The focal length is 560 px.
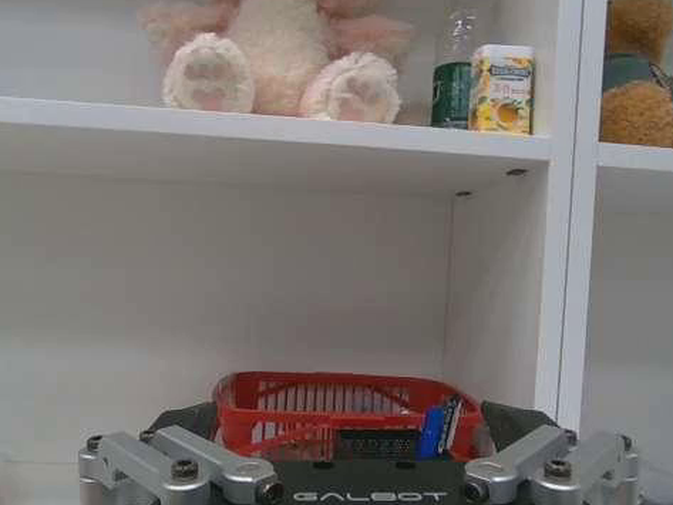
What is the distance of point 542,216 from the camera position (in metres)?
0.43

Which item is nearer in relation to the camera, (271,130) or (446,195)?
(271,130)

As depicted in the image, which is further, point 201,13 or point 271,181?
point 271,181

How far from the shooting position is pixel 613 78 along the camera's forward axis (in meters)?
0.56

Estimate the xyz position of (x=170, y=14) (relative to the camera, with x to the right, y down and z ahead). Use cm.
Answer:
(-15.0, -21.3, 50.7)

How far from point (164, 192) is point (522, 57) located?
1.292 feet

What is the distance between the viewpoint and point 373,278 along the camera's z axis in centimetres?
65.2

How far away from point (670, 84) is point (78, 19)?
63.9cm

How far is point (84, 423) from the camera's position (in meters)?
0.61

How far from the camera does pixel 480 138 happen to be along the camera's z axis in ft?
1.39

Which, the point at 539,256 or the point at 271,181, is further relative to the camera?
the point at 271,181

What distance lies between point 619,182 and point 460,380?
25.2cm

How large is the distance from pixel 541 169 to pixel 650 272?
347mm

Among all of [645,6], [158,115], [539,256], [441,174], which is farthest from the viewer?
[645,6]

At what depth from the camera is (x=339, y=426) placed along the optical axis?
45.0 cm

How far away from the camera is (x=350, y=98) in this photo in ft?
1.44

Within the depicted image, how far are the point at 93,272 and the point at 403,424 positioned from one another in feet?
1.27

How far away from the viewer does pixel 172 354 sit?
626 mm

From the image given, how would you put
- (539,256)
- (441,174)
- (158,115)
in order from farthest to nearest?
(441,174) > (539,256) > (158,115)

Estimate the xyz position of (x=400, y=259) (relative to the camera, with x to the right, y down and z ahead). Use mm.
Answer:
(75, 9, 656)

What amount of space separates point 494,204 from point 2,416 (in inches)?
22.78

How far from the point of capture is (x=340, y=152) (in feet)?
1.44

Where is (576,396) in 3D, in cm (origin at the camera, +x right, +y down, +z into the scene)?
(18.6, 11.1, 42.7)
